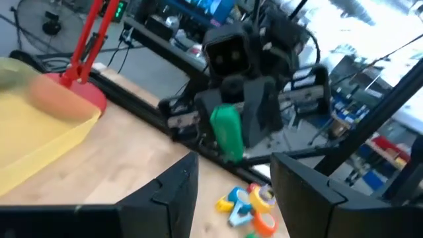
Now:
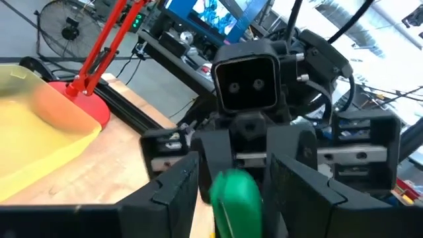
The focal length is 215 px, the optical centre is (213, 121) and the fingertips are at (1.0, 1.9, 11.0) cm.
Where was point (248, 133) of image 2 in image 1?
[233, 89]
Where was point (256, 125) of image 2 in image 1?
[238, 84]
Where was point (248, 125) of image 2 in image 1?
[232, 84]
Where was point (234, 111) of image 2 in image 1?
[222, 76]
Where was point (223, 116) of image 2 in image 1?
[214, 80]
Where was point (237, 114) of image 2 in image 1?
[224, 78]
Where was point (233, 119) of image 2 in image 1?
[222, 82]
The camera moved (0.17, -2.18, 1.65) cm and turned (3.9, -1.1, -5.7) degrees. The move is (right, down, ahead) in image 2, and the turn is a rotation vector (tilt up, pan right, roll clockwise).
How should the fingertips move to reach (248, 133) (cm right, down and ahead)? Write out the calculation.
Same point in image 1: (233, 89)
Lens distortion: small
With the camera's turn undone = (233, 89) rotated by (-3.9, 1.1, 5.7) degrees = (239, 106)
Parallax in y = 106 - 133 = -27 px
Pixels from centre = 106 - 121 = -15 px
Depth = (focal length · move down - pixels from centre · move ahead) / parallax = (215 · (-2.18) - (-15) · 1.65) / (-27) = (-468.7 - (-24.75)) / (-27) = -443.95 / (-27) = 16.4 cm
Right of the camera = (x - centre x) · depth / focal length = (248 - 213) · 16.4 / 215 = 2.7 cm
Down from the camera = (y - centre y) · depth / focal length = (133 - 121) · 16.4 / 215 = 0.9 cm
Offset = (right, down, depth) - fingertips = (2.7, 0.9, 16.4) - (1.0, 1.9, 11.0) = (1.7, -1.0, 5.4) cm
Would the fingertips close on that exact spot? no
